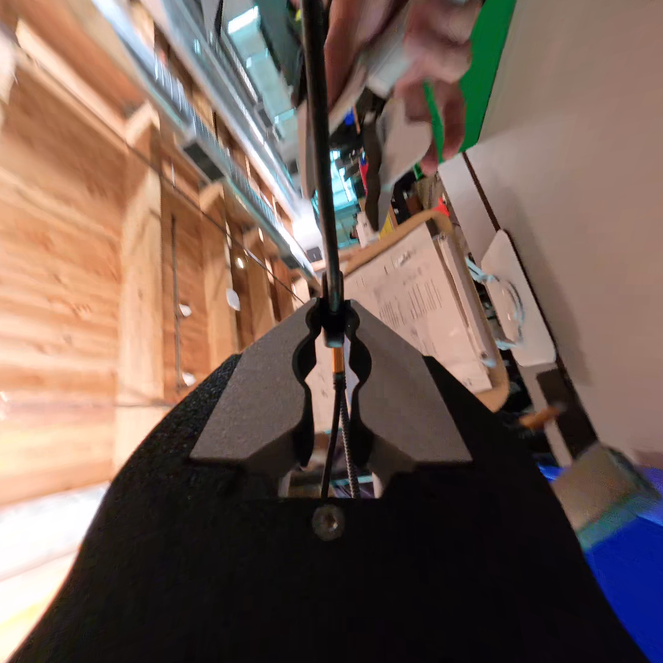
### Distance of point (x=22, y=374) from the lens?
6 feet

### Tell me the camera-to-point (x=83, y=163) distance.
9 feet

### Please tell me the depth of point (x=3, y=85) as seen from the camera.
6 feet

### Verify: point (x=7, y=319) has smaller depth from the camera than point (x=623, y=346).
no

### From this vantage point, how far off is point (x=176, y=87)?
10 feet

